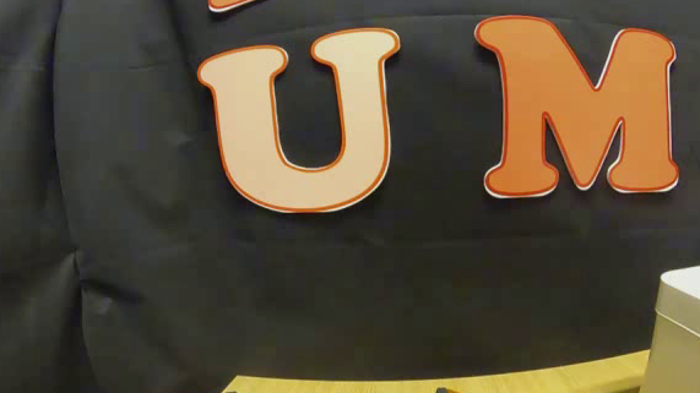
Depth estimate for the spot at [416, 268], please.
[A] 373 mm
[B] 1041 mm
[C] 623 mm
[C]
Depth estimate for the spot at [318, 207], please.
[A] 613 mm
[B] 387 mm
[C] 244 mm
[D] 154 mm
[A]
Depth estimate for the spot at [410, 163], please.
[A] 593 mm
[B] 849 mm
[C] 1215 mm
[A]
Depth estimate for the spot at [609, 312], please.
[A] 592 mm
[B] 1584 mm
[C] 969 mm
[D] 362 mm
[A]
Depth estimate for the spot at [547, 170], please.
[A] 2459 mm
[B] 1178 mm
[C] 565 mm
[C]
